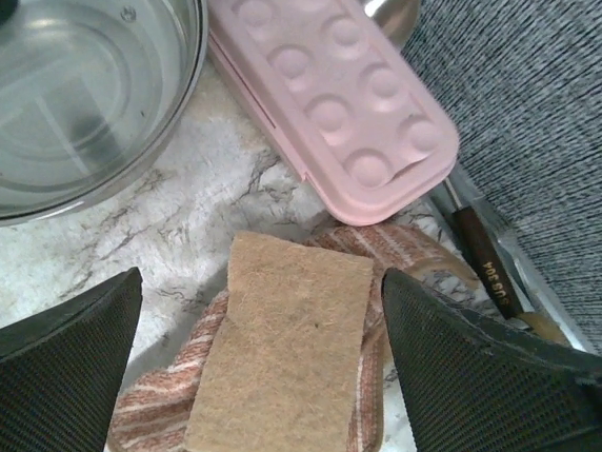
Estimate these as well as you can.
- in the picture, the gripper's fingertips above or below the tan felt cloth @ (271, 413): Above.
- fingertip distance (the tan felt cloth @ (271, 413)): 5.6 inches.
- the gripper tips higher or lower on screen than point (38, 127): Lower.
